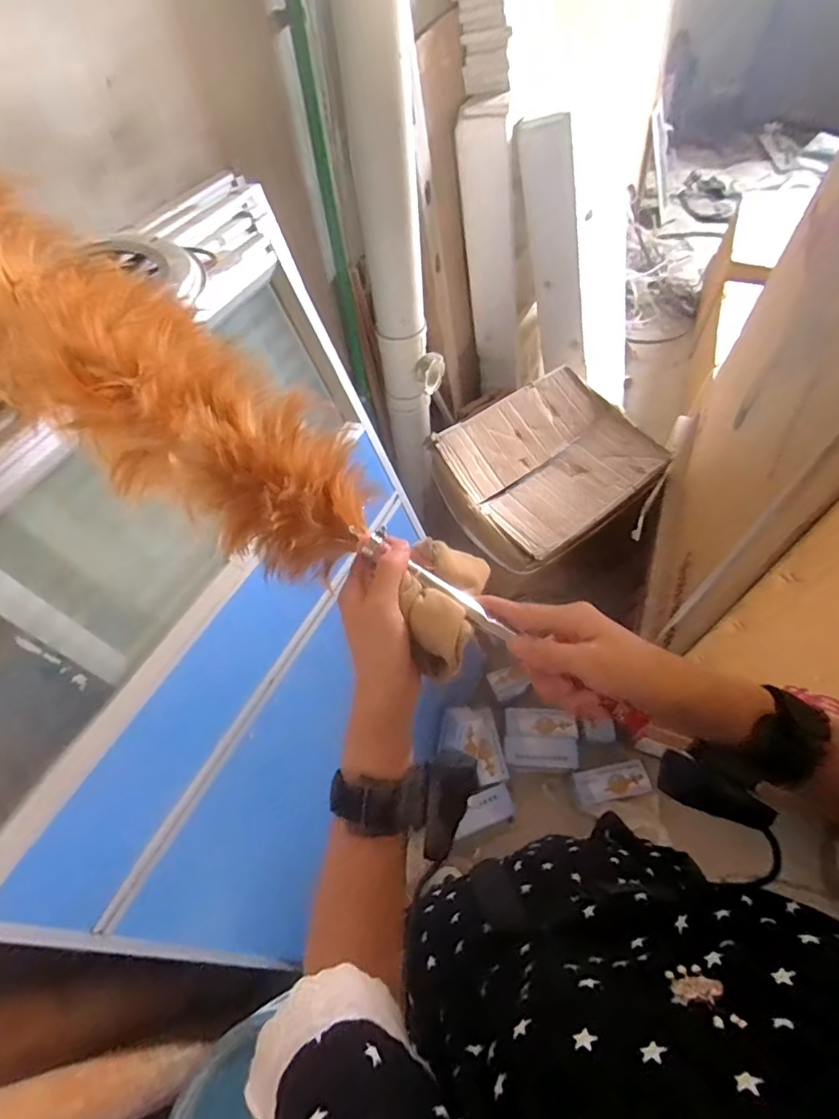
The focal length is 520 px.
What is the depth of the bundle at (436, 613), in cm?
37.2
